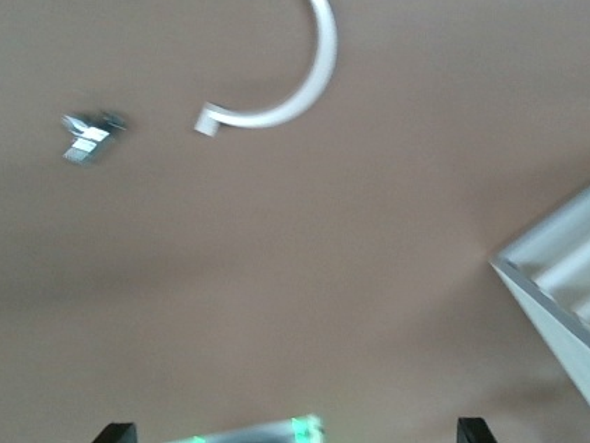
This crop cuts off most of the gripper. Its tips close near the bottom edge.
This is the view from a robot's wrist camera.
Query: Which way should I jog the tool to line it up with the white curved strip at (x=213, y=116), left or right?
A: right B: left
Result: B
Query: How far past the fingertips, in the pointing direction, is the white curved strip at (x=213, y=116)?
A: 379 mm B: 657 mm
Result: A
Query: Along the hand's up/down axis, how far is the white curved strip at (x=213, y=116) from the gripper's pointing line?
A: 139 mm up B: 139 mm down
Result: A
